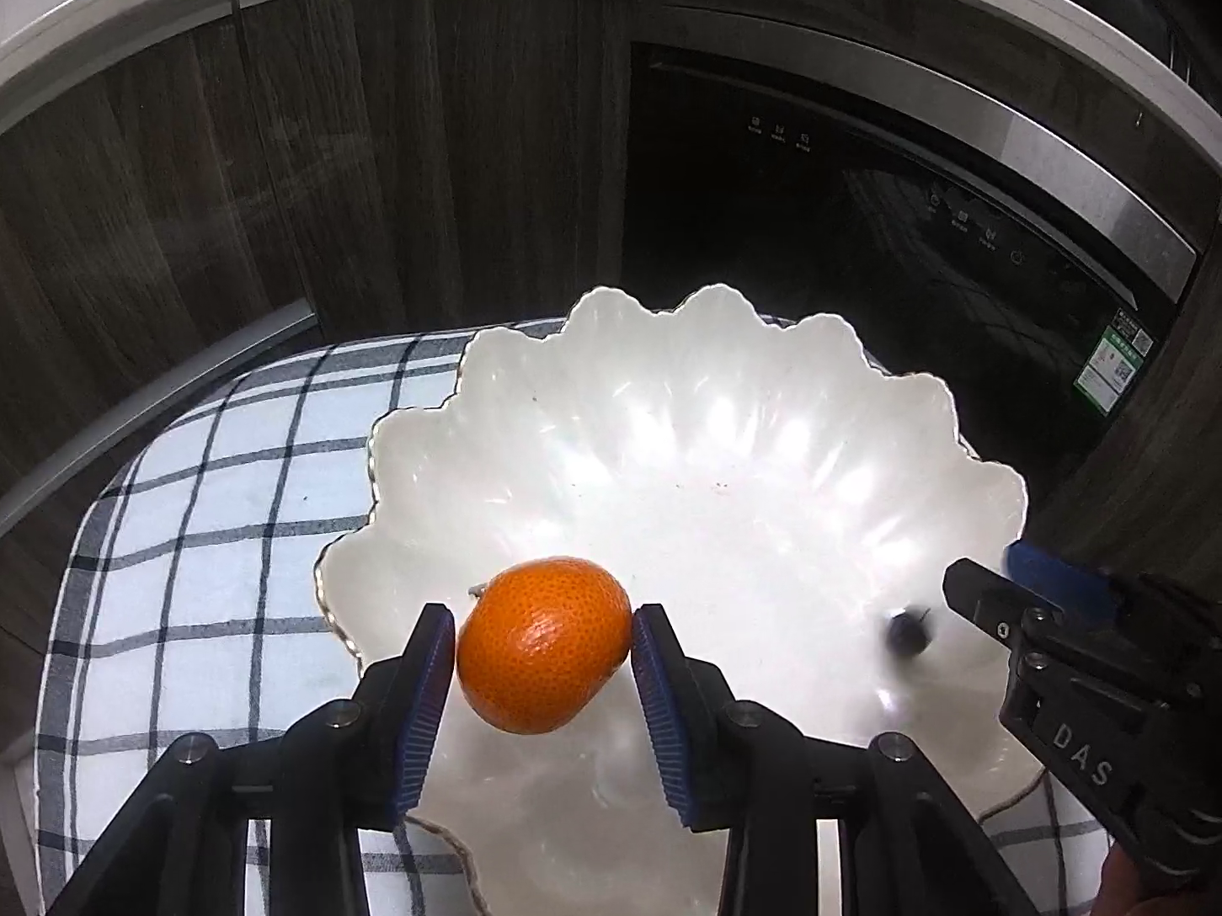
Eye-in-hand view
The blue-checked cloth located at (185, 621): which way does the white scalloped plate located at (760, 485) have to move to get there, right or left?
Answer:
left
Would you say the blue-checked cloth located at (185, 621) is closer to the viewer than the tangerine, or farther from the viewer?
Answer:
farther
left or right: which way does the tangerine go to reach the white scalloped plate located at (760, 485)?
Answer:
right
Hey, can you tell me if the tangerine is narrower than 0.02 m? Reply YES or NO.
Answer:
NO.
